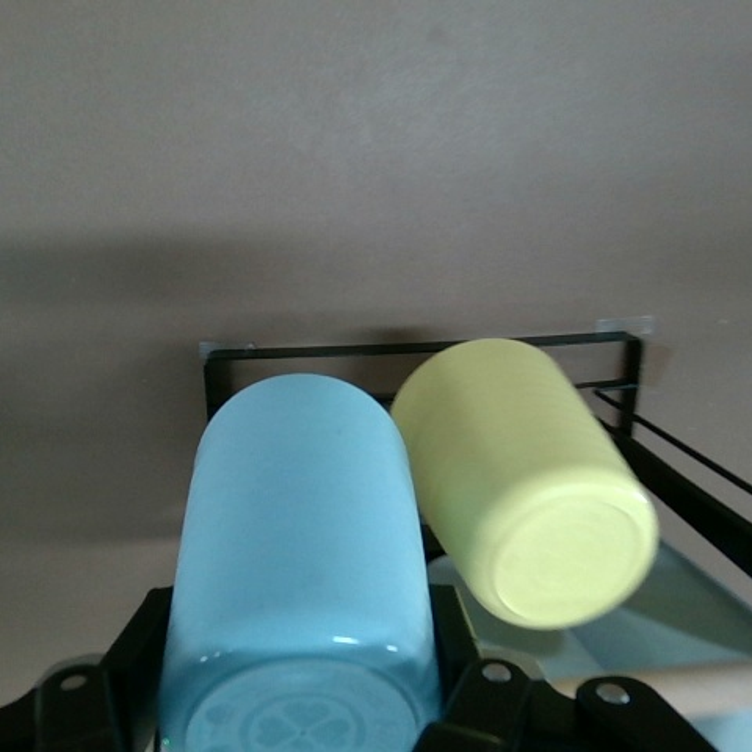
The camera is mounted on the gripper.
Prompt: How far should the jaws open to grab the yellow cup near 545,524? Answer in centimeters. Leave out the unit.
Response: 6.5

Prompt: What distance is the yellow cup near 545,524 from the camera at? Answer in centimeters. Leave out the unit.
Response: 18.0

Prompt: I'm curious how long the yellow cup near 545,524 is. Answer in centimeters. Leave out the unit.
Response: 10.6

